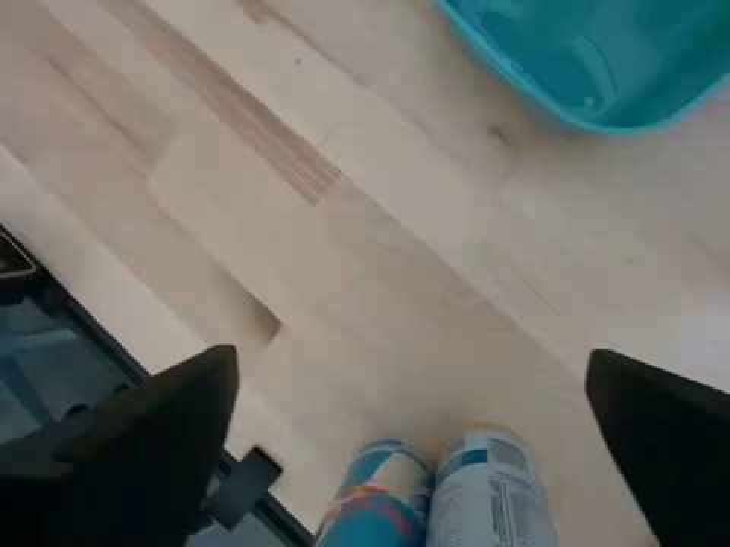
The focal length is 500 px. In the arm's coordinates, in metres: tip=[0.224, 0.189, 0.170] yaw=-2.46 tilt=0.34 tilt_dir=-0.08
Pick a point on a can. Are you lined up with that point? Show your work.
Can: pixel (488, 511)
Going straight down, the gripper lands at: (464, 272)
Gap right in the picture ≈ 0.018 m
Gap up in the picture ≈ -0.084 m
Picture right, in the arm's axes = (cos(yaw), sin(yaw)) = (cos(-2.46), sin(-2.46)) = (-0.777, -0.630)
Picture up, in the arm's axes = (-sin(yaw), cos(yaw)) = (0.630, -0.777)
Move = gap right * picture right + gap up * picture up = 0.018 * (-0.777, -0.630) + (-0.084) * (0.630, -0.777) = (-0.067, 0.054) m
Goal = tip + move = (0.224, 0.189) + (-0.067, 0.054) = (0.157, 0.243) m
Length of the move = sqrt((-0.067)^2 + 0.054^2) = 0.086 m
Lined up (within 0.02 m)? 0.086 >= 0.02, so no
